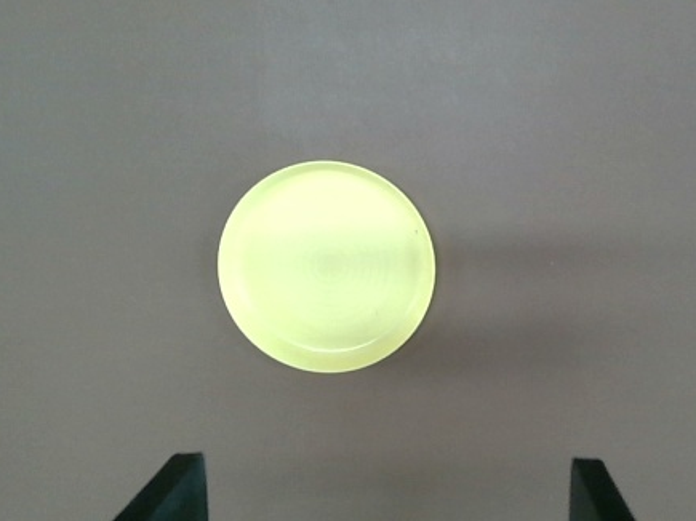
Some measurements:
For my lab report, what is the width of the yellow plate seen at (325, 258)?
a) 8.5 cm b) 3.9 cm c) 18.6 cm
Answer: c
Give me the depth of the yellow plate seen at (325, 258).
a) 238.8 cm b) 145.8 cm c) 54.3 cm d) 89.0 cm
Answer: c
